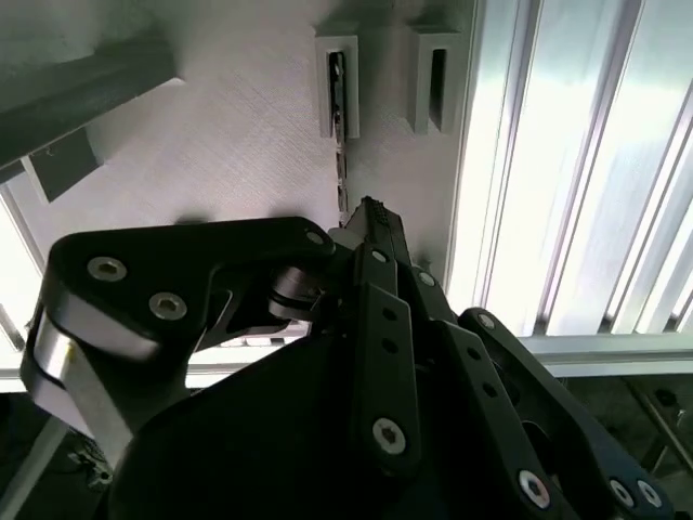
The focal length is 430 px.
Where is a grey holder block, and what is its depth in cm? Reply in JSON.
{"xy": [427, 38], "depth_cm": 14.2}
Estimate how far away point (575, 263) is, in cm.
22.8
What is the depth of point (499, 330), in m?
0.122
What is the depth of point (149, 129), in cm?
18.2
